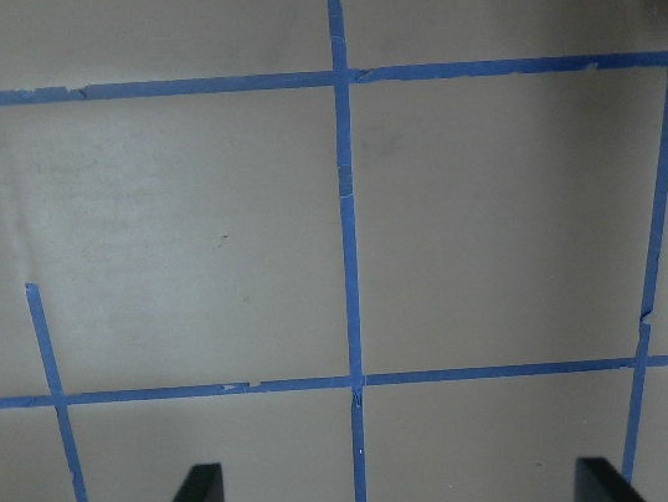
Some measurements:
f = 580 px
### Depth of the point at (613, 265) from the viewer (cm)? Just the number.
44.6

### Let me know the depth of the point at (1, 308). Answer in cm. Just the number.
45.6

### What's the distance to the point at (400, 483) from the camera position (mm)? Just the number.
506

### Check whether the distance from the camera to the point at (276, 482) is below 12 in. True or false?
False

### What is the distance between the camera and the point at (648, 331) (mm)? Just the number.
463

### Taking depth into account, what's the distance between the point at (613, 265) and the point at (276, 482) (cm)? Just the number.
33.7

